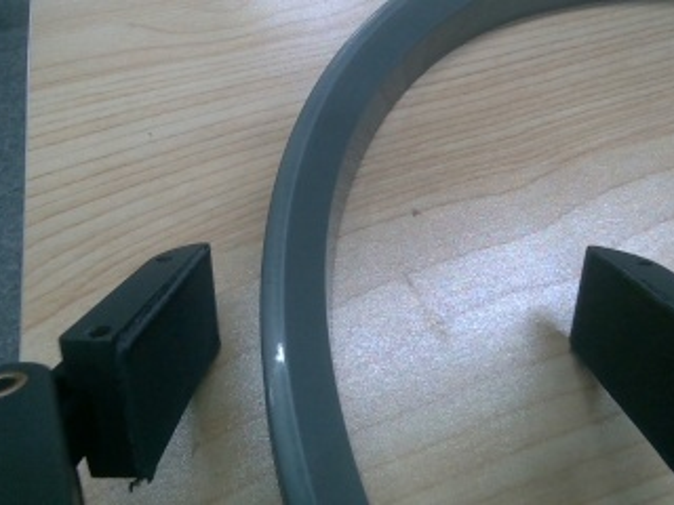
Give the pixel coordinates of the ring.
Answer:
(302,261)

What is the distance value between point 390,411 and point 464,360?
20 millimetres

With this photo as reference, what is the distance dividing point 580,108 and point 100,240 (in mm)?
141

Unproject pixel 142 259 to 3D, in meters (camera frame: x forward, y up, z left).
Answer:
(0.115, -0.002, 0.048)

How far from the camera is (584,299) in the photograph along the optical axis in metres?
0.09

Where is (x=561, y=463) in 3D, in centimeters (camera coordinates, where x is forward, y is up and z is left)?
(9.0, -4.3, -4.5)

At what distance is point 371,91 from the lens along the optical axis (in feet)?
0.38

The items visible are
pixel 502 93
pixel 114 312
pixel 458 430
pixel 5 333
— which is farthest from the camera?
pixel 5 333

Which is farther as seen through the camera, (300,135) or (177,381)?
(300,135)

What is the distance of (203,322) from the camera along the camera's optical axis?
8.6 centimetres

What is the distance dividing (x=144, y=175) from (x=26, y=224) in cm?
3.2

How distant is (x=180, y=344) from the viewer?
0.08 m

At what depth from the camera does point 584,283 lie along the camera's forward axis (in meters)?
0.09

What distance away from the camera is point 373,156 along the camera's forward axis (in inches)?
5.04

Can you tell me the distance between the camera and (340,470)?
0.240 ft

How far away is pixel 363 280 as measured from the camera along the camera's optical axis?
0.362 ft

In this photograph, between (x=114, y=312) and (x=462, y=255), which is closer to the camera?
(x=114, y=312)
